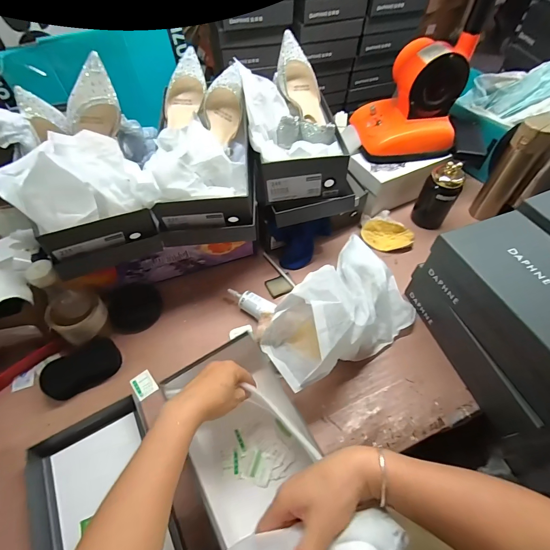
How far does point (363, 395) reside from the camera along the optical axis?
1.845ft

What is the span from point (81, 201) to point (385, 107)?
2.220ft

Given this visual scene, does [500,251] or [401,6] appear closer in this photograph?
[500,251]

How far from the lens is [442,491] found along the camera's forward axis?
296 mm

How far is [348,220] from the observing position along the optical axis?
30.03 inches

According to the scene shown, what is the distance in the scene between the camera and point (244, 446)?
1.650 ft

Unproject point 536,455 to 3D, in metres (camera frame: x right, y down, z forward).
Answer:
(0.500, 0.346, 0.616)

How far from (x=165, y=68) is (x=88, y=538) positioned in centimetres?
74.2

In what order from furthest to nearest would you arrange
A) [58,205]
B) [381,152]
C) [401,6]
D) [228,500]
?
1. [401,6]
2. [381,152]
3. [228,500]
4. [58,205]

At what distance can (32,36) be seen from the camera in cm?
56.0

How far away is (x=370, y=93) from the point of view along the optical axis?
1.036 m

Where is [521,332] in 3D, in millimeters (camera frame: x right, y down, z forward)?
(331, 77, 431)

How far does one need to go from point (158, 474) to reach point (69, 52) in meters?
0.717

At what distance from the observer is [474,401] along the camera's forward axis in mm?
552

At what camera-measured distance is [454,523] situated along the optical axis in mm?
289

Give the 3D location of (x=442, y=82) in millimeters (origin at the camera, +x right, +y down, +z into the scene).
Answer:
(350, -403, 673)

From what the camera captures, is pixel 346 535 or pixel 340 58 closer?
pixel 346 535

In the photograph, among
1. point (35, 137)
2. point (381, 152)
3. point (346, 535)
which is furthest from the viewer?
point (381, 152)

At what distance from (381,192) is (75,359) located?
71.5 centimetres

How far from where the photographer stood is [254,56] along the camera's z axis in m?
0.844

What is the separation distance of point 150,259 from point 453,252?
1.759 ft

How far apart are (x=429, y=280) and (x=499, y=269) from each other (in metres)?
0.121

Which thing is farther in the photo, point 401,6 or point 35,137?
point 401,6
